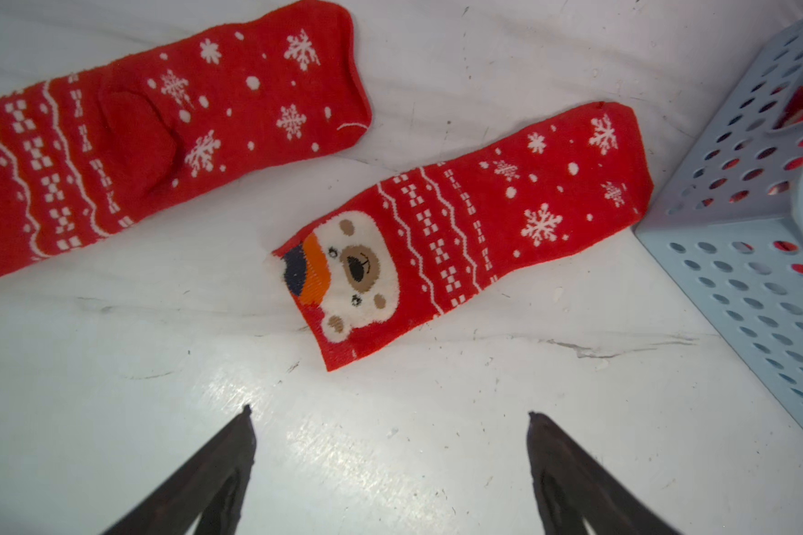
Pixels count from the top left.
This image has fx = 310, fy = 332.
In this image, the depth of the sock at pixel [112, 142] is roughly 0.151 metres.
From the hand camera's perspective, the sock at pixel [112, 142] is offset from the gripper centerline by 0.068 metres up.
The gripper's remaining advance to be level with the blue basket at pixel [727, 229] is 0.081 metres.
Centering the tool tip on the sock at pixel [112, 142] calls for a sideways translation of 0.139 metres left.
In the camera picture, the jaws need to travel toward the blue basket at pixel [727, 229] by going up.
